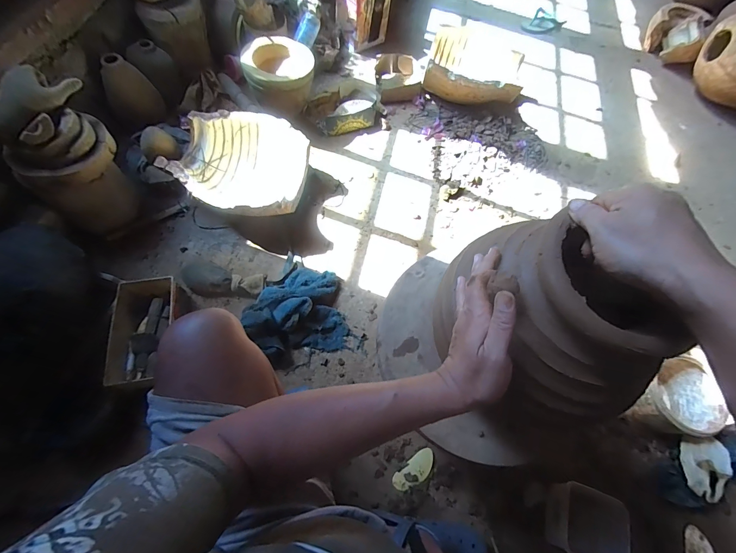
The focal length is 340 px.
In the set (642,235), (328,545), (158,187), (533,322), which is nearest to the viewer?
(642,235)

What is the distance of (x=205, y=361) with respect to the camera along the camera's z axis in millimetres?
447

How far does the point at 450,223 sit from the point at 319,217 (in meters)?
0.41

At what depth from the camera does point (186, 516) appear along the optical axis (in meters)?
0.23

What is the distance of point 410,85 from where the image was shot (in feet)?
4.14

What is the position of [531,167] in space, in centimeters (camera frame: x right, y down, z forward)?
(56.5, -37.5, 116.8)

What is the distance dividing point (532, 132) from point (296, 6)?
0.95 meters

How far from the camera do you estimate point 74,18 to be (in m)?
0.85

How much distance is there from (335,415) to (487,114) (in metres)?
1.25

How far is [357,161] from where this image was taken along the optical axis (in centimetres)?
111.9

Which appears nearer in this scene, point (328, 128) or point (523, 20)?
point (328, 128)

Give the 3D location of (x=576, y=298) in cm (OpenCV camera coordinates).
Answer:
(20.0, 2.1, 32.3)

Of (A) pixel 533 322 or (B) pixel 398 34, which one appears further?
(B) pixel 398 34

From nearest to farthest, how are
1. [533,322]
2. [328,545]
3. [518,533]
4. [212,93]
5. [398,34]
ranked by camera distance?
[328,545]
[533,322]
[518,533]
[212,93]
[398,34]

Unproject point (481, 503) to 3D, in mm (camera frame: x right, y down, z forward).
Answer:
(255, 507, 755)

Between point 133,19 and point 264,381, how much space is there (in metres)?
1.18

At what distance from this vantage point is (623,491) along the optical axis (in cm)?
80.1

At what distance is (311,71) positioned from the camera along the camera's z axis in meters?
1.02

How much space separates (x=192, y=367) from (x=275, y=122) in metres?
0.76

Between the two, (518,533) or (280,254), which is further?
(280,254)

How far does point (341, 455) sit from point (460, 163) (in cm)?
101.4

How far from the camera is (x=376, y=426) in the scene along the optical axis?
0.35 meters

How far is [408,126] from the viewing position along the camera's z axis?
120.4 centimetres
